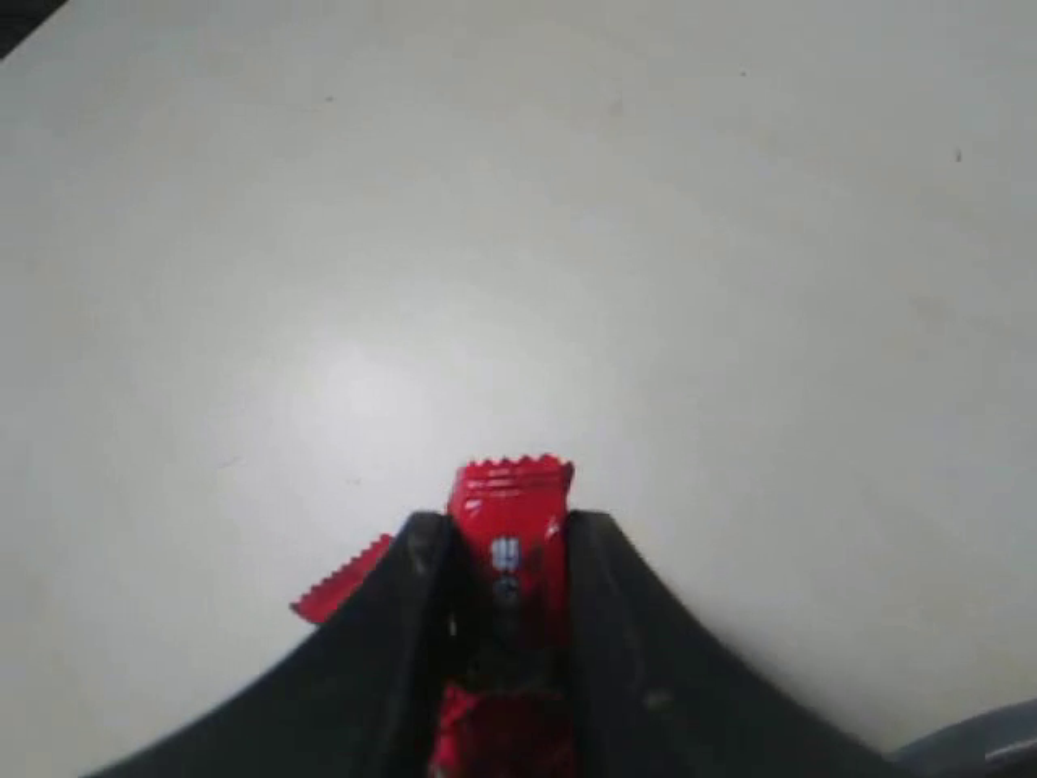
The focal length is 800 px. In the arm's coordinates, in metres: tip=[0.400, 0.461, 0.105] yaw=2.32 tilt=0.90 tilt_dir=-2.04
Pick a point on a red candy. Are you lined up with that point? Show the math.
Red candy: at (511, 543)
Where the gripper would land if it went straight down: (512, 569)
Error right in the picture: about 0.006 m
Error up in the picture: about 0.000 m
Picture right, in the arm's axes = (cos(yaw), sin(yaw)) = (cos(2.32), sin(2.32)) = (-0.681, 0.732)
Picture up, in the arm's axes = (-sin(yaw), cos(yaw)) = (-0.732, -0.681)
Move = error right * picture right + error up * picture up = 0.006 * (-0.681, 0.732) + 0.000 * (-0.732, -0.681) = (-0.004, 0.004) m
Target = tip + move = (0.400, 0.461) + (-0.004, 0.004) = (0.396, 0.465) m
Length of the move = sqrt((-0.004)^2 + 0.004^2) = 0.006 m
Lined up (within 0.02 m)? 0.006 < 0.02, so yes
